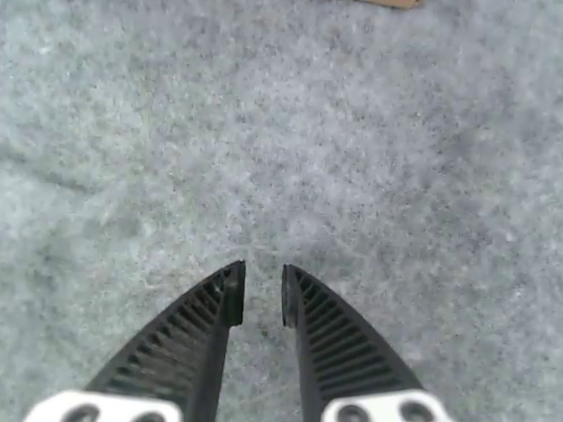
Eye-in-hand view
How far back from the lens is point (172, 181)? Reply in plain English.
That's 15 cm.
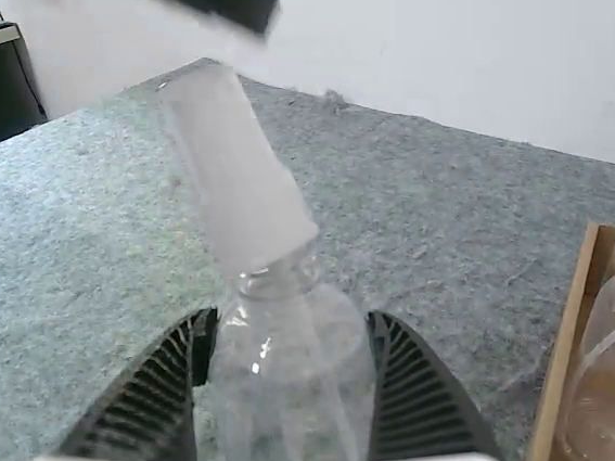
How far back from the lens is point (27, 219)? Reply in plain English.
That's 45 cm.
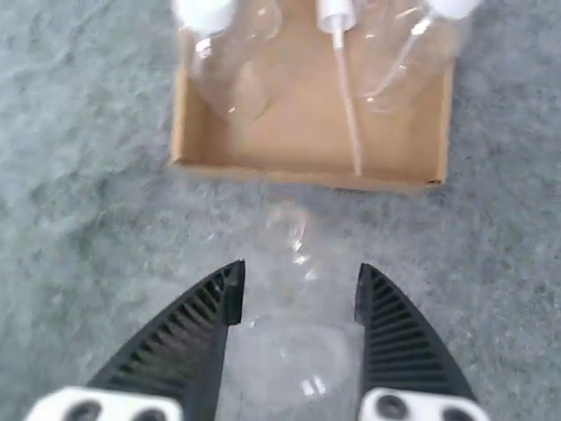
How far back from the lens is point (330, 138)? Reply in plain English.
That's 29 cm.
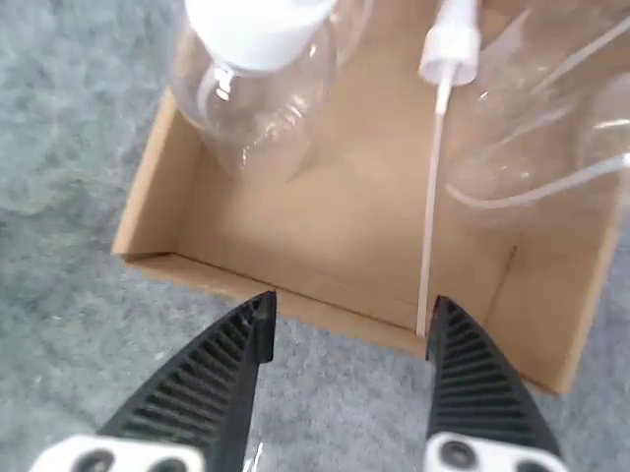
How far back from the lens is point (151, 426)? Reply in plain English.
That's 8 cm.
